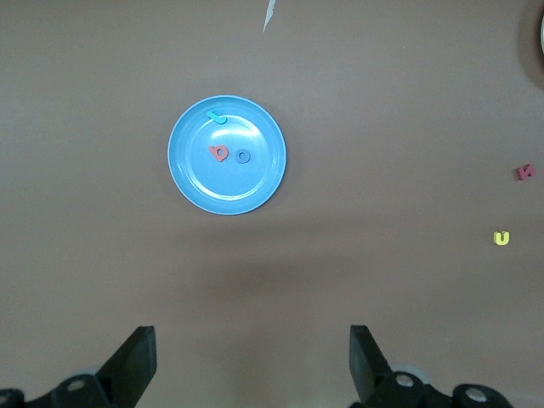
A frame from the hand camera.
Please report the left/right offset of the blue plate at (227, 155) from the gripper. (Unit: cm) A rough figure will do.
Answer:
I'd say 7 cm left.
To point my fingers straight at the blue plate at (227, 155), up or down in my image?
Answer:
The gripper should go up.
Tool tip moves 100 cm along its heading. Still short of the blue plate at (227, 155) afterwards?
Answer:
No.
